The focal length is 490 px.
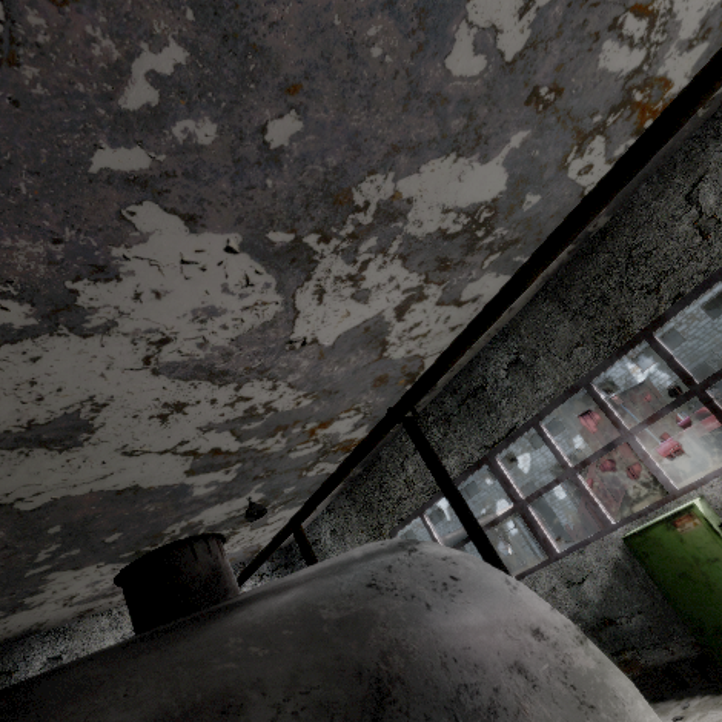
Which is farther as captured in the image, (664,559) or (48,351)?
(664,559)

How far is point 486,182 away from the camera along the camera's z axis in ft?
20.5

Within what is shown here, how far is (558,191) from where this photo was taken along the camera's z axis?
23.6 feet

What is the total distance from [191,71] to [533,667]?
4358 millimetres

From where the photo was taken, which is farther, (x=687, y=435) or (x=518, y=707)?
(x=687, y=435)

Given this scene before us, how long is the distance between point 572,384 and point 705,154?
13.2 ft

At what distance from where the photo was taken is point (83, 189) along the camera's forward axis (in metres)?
3.96

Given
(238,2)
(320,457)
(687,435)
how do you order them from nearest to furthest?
(238,2), (320,457), (687,435)

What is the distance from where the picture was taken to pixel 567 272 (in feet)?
30.1

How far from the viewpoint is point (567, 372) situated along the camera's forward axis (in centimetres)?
920

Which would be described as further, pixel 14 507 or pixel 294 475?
pixel 294 475

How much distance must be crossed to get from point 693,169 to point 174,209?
7.58 m

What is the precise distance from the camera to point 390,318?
777cm

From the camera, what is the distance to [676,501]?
25.9ft

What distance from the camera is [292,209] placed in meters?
5.13

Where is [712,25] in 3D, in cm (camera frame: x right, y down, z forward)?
(404, -383, 600)

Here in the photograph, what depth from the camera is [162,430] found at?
718 centimetres

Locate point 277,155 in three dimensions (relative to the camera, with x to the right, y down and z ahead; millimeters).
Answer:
(-752, -1821, 4561)

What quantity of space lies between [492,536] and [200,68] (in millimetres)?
57614

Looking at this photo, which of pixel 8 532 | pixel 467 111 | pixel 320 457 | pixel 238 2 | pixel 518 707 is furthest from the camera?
pixel 320 457

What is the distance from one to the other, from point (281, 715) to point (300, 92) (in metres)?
4.31

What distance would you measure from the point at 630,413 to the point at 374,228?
1365 cm

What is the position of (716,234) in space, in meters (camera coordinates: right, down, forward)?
(5.28, -1.85, 7.50)
